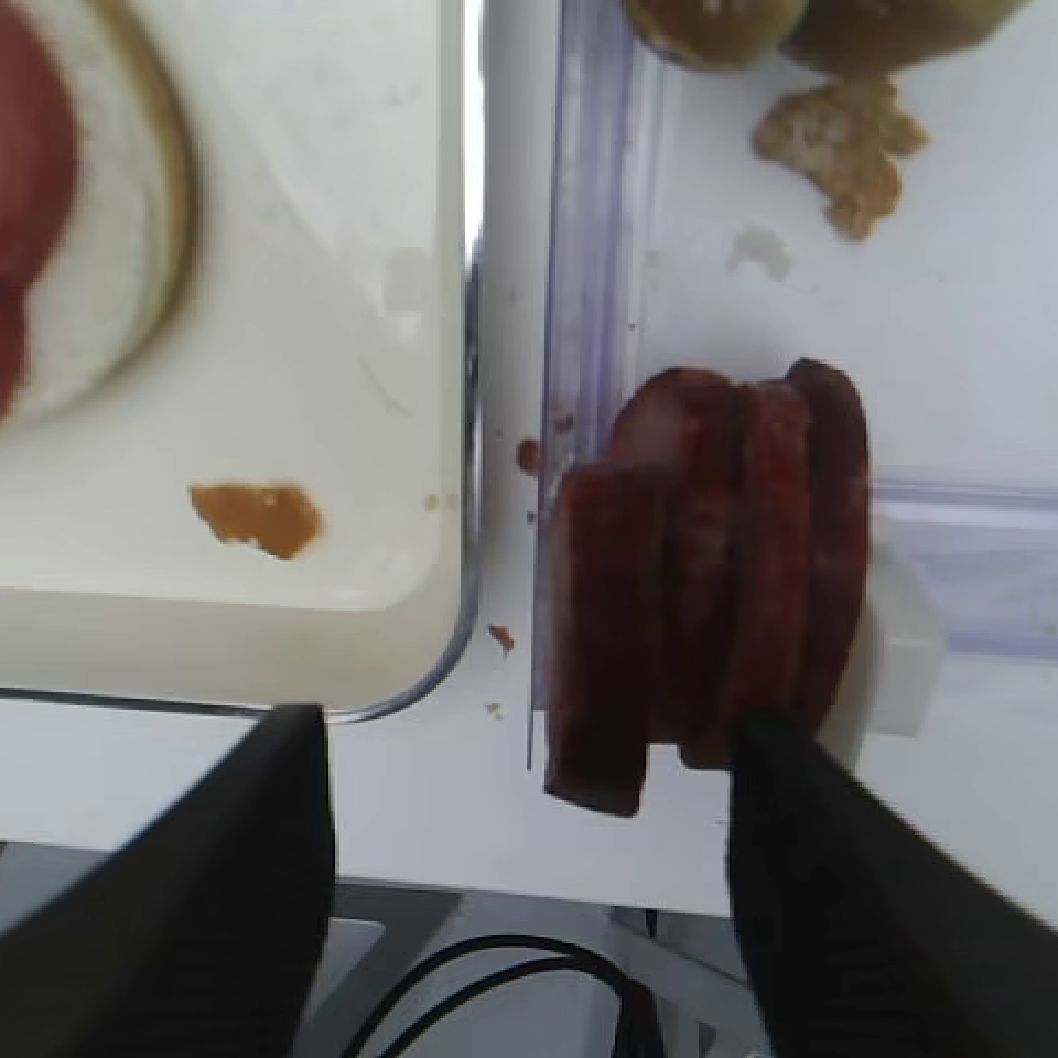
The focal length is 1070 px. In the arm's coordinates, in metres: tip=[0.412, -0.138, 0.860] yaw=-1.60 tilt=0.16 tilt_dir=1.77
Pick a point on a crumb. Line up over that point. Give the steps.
Crumb: at (838, 133)
Where the gripper would land: (551, 701)
Gap right in the picture ≈ 0.035 m
Gap up in the picture ≈ 0.062 m
Picture right, in the arm's axes = (cos(yaw), sin(yaw)) = (cos(-1.60), sin(-1.60)) = (-0.029, -1.000)
Picture up, in the arm's axes = (-sin(yaw), cos(yaw)) = (1.000, -0.029)
Move = gap right × picture right + gap up × picture up = 0.035 × (-0.029, -1.000) + 0.062 × (1.000, -0.029) = (0.061, -0.037) m
Goal = tip + move = (0.412, -0.138) + (0.061, -0.037) = (0.473, -0.175) m
Distance to move = √(0.061² + (-0.037)²) = 0.071 m
Lined up before the move (within 0.02 m)? 0.071 ≥ 0.02, so no
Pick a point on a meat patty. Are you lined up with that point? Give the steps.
Meat patty: at (607, 523)
Where the gripper would land: (551, 701)
Gap right in the picture ≈ 0.005 m
Gap up in the picture ≈ 0.020 m
Picture right, in the arm's axes = (cos(yaw), sin(yaw)) = (cos(-1.60), sin(-1.60)) = (-0.029, -1.000)
Picture up, in the arm's axes = (-sin(yaw), cos(yaw)) = (1.000, -0.029)
Move = gap right × picture right + gap up × picture up = 0.005 × (-0.029, -1.000) + 0.020 × (1.000, -0.029) = (0.020, -0.006) m
Goal = tip + move = (0.412, -0.138) + (0.020, -0.006) = (0.432, -0.144) m
Distance to move = √(0.020² + (-0.006)²) = 0.021 m
Lined up (within 0.02 m)? 0.021 ≥ 0.02, so no
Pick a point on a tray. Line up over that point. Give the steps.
Tray: at (38, 560)
Where the gripper would land: (551, 701)
Gap right in the picture ≈ -0.116 m
Gap up in the picture ≈ -0.024 m, ignoring height (the point only appears above the landing spot because of the viewpoint)
Picture right, in the arm's axes = (cos(yaw), sin(yaw)) = (cos(-1.60), sin(-1.60)) = (-0.029, -1.000)
Picture up, in the arm's axes = (-sin(yaw), cos(yaw)) = (1.000, -0.029)
Move = gap right × picture right + gap up × picture up = -0.116 × (-0.029, -1.000) + (-0.024) × (1.000, -0.029) = (-0.021, 0.117) m
Goal = tip + move = (0.412, -0.138) + (-0.021, 0.117) = (0.391, -0.021) m
Distance to move = √((-0.021)² + 0.117²) = 0.119 m
Lined up before the move (within 0.02 m)? 0.119 ≥ 0.02, so no
